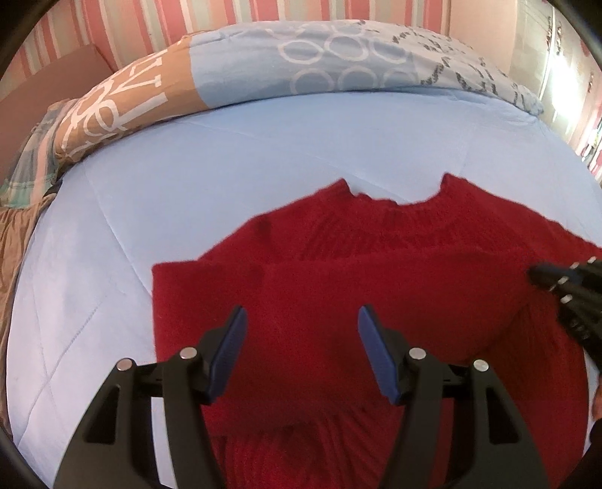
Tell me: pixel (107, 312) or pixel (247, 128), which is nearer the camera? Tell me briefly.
Going with pixel (107, 312).

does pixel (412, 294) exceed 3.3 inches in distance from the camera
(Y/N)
Y

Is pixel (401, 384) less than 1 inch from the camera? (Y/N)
N

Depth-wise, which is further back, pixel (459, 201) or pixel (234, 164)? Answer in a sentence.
I think pixel (234, 164).

